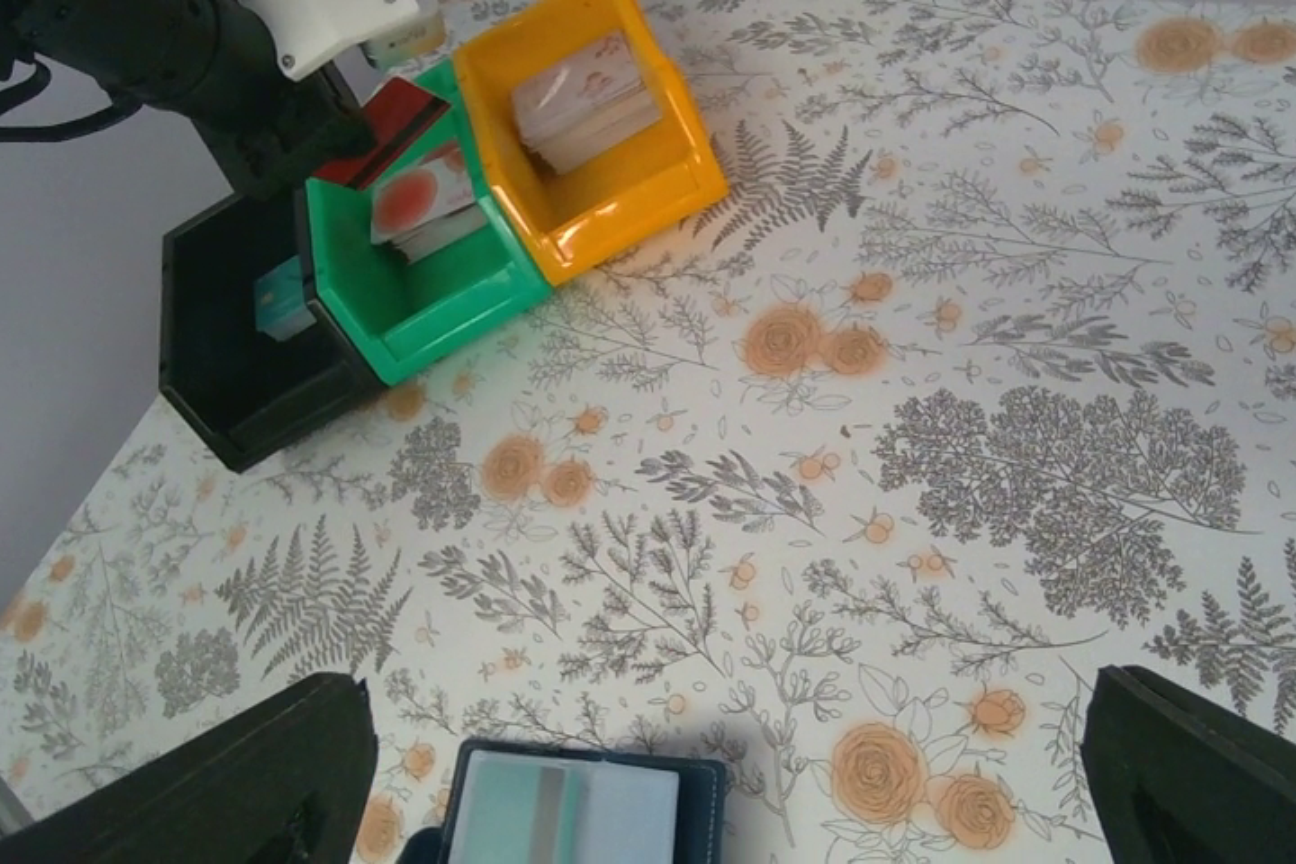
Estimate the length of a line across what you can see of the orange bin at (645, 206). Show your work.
True span ≈ 12.3 cm
Edge pixels: (486, 177), (680, 74)
Apparent span = sqrt((680 - 486)^2 + (177 - 74)^2) = 220 px
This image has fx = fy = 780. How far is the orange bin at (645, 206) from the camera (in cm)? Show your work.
Depth = focal length * true span / apparent span = 780 * 12.3 / 220 = 43.6 cm
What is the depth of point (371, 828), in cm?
39.1
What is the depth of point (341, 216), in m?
0.500
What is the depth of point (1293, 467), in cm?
31.3
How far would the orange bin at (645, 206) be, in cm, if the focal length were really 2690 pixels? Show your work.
Depth = focal length * true span / apparent span = 2690 * 12.3 / 220 = 150.4 cm
